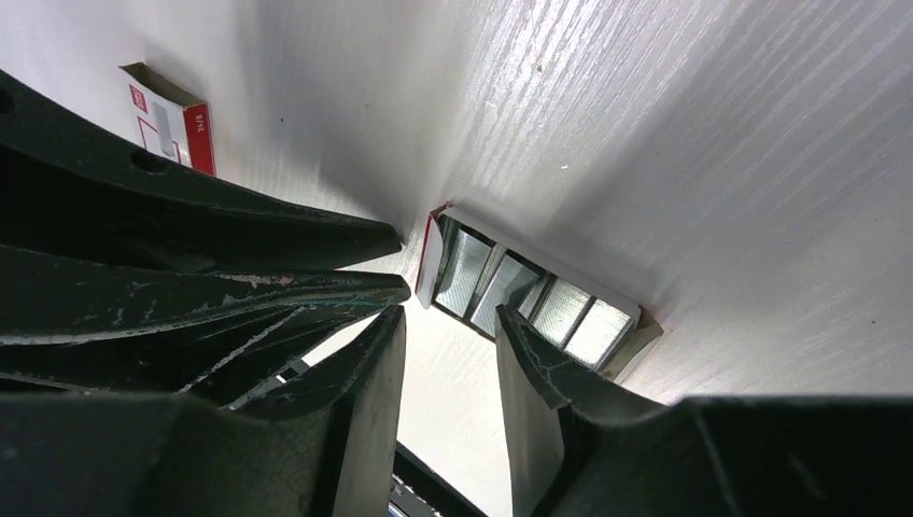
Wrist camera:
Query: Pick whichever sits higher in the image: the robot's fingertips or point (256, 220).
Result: point (256, 220)
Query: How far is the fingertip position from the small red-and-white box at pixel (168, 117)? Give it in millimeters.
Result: 147 millimetres
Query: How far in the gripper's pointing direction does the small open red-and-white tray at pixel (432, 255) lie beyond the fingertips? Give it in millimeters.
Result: 19 millimetres
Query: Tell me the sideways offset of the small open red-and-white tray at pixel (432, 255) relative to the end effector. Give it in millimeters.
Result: 6 millimetres to the left
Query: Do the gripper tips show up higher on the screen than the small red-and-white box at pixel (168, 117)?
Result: no
